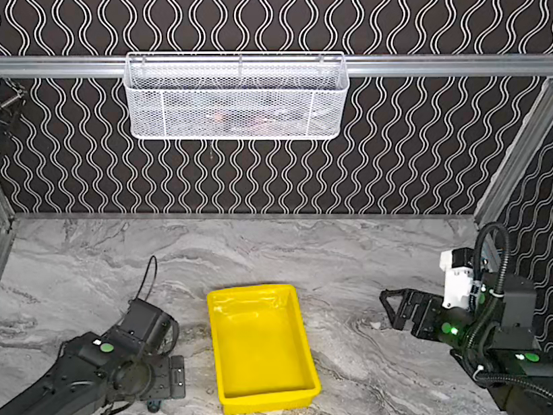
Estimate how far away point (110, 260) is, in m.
1.146
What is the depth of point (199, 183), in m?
1.204
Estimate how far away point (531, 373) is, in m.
0.576
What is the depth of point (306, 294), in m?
1.089
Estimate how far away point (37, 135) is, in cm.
110.3
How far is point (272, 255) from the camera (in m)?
1.157
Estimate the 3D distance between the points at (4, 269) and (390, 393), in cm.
85.8
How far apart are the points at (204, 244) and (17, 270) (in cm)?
43.0
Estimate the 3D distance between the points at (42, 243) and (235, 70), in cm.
59.5
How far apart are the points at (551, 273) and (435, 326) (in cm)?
46.3
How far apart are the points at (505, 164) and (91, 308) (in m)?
0.974
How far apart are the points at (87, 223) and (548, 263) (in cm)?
101.1
